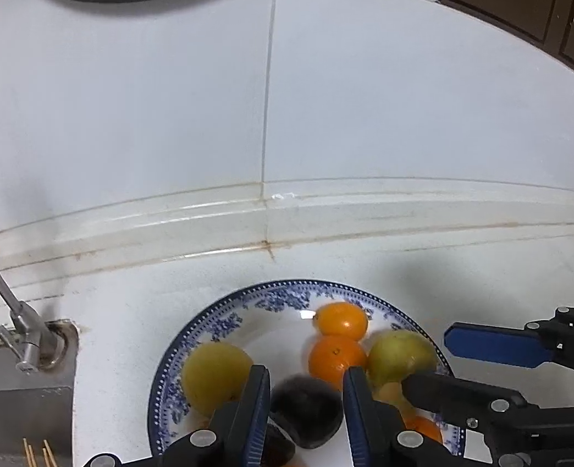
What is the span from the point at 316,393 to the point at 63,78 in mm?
266

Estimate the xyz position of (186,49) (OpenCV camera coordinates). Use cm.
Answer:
(-7.3, -13.6, 21.3)

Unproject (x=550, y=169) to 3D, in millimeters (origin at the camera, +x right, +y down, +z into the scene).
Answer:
(376, -112, 377)

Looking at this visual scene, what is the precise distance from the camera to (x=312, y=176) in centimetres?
31.4

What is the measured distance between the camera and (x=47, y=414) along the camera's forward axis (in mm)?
192

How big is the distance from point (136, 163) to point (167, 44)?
0.102 meters

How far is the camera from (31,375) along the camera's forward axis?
8.48 inches

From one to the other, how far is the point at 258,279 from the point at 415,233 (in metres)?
0.190

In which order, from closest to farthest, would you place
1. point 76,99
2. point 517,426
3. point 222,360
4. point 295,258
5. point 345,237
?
point 517,426 → point 222,360 → point 76,99 → point 295,258 → point 345,237

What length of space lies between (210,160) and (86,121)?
11.2cm

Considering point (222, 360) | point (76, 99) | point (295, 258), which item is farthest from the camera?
point (295, 258)

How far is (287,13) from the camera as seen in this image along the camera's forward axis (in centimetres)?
21.1

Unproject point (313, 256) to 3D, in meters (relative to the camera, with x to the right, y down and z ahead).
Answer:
(0.026, 0.022, 0.328)

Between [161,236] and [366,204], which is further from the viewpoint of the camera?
[366,204]

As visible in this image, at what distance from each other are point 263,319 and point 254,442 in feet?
0.588

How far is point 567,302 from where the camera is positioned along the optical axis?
0.306 m

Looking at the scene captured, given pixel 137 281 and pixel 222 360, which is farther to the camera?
pixel 137 281

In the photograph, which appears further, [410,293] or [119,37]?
[410,293]

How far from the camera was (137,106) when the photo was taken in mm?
230

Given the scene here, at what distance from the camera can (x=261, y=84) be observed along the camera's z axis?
24.7 cm

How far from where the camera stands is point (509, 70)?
0.267 metres

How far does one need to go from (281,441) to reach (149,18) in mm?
290

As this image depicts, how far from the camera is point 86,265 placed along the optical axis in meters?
0.289
